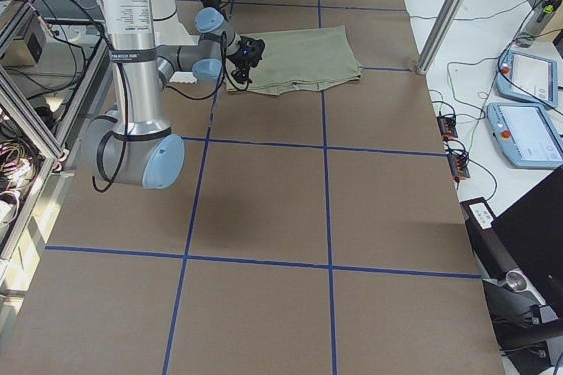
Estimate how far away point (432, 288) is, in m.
0.974
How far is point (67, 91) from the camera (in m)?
2.351
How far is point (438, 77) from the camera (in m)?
1.577
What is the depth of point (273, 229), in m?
1.064
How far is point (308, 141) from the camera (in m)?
1.253
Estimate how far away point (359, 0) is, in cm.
172.7
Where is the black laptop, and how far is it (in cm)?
(528, 248), 91.4 cm
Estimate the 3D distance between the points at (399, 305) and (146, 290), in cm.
65.7
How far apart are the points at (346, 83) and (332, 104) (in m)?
0.119
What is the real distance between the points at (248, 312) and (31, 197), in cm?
152.5
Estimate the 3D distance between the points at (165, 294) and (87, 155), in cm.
42.9
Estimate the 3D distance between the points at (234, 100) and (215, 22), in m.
0.382
